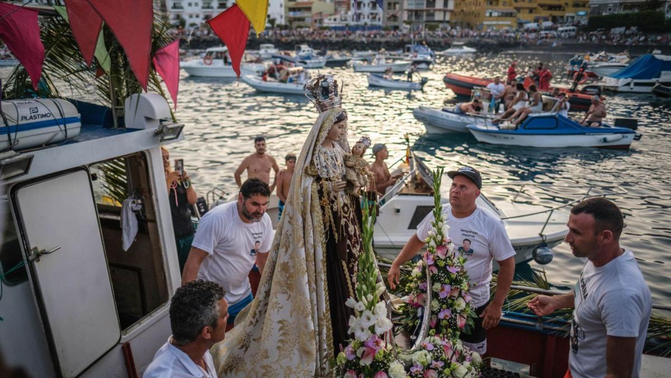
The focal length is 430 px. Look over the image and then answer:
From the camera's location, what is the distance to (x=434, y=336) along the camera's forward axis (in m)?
2.66

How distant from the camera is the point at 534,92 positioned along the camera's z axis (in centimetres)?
1638

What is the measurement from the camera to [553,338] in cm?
400

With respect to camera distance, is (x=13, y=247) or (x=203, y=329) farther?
(x=13, y=247)

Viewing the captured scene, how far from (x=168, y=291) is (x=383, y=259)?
9.28 ft

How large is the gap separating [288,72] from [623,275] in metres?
29.3

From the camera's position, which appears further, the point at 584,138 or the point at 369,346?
the point at 584,138

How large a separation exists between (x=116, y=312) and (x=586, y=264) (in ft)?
11.9

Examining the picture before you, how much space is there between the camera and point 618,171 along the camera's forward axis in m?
14.4

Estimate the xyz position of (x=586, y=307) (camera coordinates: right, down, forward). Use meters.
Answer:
(1.56, 0.73, 2.69)

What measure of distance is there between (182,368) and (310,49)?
56708 mm

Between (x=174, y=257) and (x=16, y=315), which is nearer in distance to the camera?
(x=16, y=315)

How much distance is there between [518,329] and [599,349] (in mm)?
1527

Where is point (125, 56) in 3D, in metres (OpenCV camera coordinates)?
(-1.98, -1.25, 4.08)

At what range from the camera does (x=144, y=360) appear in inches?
156

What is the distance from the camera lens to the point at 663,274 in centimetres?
872

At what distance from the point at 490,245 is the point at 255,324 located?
6.51 feet

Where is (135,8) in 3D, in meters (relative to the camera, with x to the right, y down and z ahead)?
(-1.26, -1.14, 2.73)

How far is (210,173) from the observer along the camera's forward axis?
1518 cm

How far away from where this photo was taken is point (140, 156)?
13.1 feet

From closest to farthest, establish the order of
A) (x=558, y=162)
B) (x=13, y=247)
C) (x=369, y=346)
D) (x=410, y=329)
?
(x=369, y=346) < (x=13, y=247) < (x=410, y=329) < (x=558, y=162)

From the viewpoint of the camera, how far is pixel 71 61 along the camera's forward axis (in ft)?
15.2

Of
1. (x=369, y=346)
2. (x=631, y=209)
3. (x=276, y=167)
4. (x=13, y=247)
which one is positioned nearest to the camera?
(x=369, y=346)
